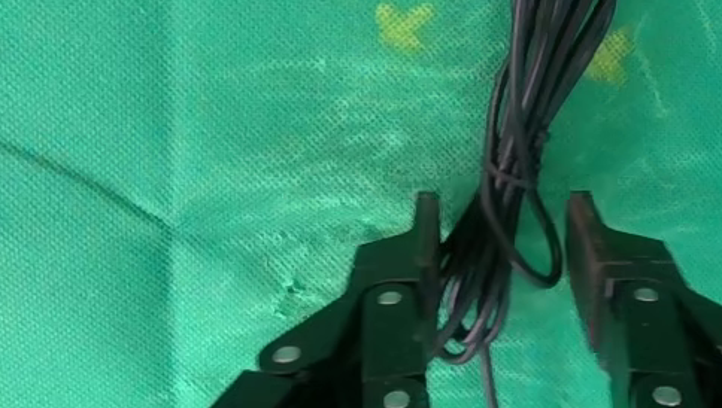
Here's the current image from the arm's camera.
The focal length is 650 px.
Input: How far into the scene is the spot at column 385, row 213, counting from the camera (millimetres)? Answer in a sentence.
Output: The spot at column 385, row 213 sits about 173 mm away.
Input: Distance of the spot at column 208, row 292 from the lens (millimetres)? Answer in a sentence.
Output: It's about 178 mm away.
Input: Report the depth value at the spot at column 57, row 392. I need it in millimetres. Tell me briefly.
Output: Close to 184 mm.
